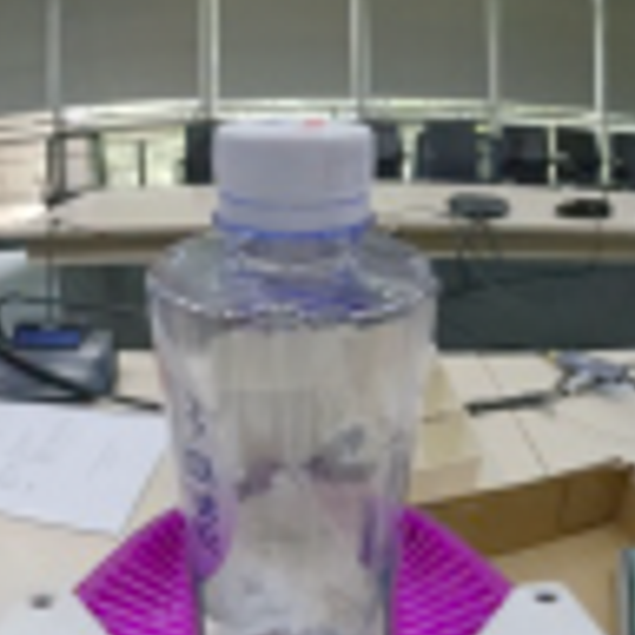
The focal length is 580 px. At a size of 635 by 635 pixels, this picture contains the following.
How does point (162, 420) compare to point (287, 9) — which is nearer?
point (162, 420)

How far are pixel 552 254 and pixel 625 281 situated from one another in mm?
350

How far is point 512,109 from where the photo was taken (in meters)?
5.254

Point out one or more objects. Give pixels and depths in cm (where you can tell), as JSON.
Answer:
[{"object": "white cap", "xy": [294, 168]}, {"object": "clear plastic water bottle", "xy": [287, 439]}, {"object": "brown open box", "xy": [611, 552], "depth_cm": 41.3}]

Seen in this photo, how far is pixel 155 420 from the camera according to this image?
24.92 inches

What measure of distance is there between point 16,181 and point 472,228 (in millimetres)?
4561

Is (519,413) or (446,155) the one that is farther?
(446,155)

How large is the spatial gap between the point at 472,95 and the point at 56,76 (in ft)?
12.824

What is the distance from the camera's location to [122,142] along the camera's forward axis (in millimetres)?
4680

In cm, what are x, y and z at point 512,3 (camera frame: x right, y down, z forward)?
(195.9, -304.7, 484.3)

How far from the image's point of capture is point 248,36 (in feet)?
15.244

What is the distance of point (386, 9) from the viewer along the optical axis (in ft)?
15.555

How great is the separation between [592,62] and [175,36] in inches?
165.98

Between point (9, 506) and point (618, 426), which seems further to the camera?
point (618, 426)

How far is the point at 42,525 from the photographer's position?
45.2 cm

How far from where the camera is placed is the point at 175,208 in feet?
6.561

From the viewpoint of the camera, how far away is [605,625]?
339mm

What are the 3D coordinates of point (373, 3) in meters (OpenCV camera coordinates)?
(0.539, -2.849, 4.704)
